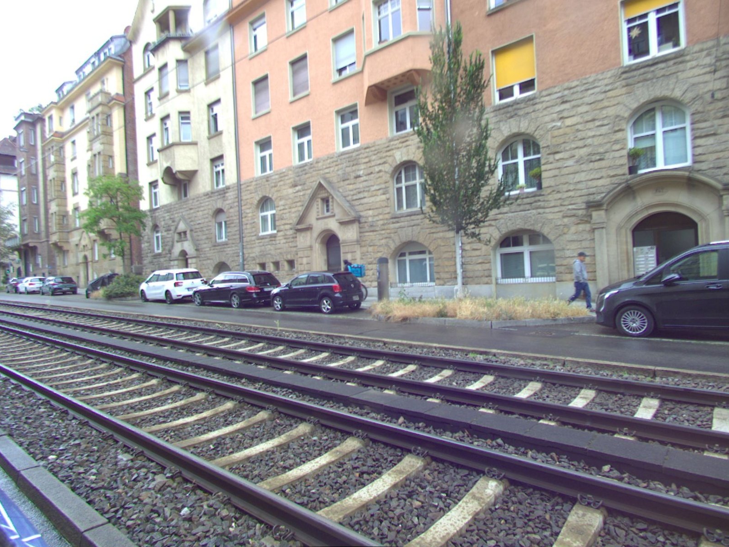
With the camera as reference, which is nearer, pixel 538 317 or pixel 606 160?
pixel 538 317

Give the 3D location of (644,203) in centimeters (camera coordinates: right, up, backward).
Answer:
(817, 200, -1345)

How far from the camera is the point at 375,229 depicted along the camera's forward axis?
1978cm

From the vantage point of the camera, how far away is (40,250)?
165 ft

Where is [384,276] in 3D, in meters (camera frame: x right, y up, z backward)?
(0.72, -0.10, -16.66)

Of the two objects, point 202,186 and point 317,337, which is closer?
point 317,337

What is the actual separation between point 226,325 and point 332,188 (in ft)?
35.2

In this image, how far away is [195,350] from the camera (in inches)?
350

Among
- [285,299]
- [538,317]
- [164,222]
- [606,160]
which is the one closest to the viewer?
[538,317]

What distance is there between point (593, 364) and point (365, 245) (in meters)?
10.1

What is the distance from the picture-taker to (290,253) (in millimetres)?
23463

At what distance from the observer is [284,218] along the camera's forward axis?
23.6m

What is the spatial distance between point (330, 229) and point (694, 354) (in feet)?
50.2

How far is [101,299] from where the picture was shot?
27.4 m

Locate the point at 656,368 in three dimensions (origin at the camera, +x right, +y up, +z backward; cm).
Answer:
(580, -183, -917)

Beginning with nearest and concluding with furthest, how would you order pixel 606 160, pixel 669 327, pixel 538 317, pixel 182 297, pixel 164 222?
pixel 669 327 < pixel 538 317 < pixel 606 160 < pixel 182 297 < pixel 164 222

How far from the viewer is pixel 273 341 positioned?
977 centimetres

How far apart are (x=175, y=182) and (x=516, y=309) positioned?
2630 centimetres

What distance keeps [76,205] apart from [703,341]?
160ft

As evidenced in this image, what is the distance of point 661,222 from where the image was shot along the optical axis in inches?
537

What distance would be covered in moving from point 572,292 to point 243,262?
18.3 metres

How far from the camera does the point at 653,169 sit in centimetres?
1355

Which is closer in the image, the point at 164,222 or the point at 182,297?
the point at 182,297
